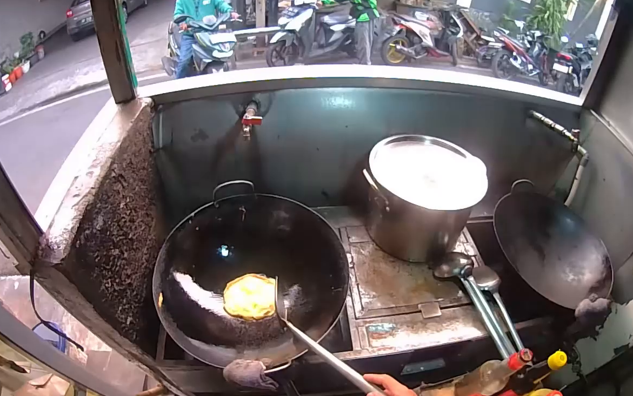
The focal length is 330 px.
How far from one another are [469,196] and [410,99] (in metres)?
0.36

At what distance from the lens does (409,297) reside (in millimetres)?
808

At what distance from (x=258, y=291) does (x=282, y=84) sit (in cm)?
57.7

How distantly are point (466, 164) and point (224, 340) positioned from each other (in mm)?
776

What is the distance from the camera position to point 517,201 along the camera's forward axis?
1.00m

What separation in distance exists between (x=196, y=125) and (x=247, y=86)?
18.2 centimetres

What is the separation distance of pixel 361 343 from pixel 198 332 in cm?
38.7

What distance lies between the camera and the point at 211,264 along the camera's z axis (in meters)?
0.84

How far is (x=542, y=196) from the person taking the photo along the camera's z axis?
97.8cm

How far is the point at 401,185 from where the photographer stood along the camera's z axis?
2.653 feet

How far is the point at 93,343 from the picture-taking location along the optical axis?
1.58 metres

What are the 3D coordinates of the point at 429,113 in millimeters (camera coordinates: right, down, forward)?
(346, -270, 972)

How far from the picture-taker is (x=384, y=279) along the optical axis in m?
0.85

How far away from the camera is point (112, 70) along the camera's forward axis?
2.391ft

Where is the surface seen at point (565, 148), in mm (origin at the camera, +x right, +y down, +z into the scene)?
(991, -233, 1059)

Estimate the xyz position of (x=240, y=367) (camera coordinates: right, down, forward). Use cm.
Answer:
(-14.9, 31.4, 55.8)

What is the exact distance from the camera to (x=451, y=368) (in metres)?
0.80
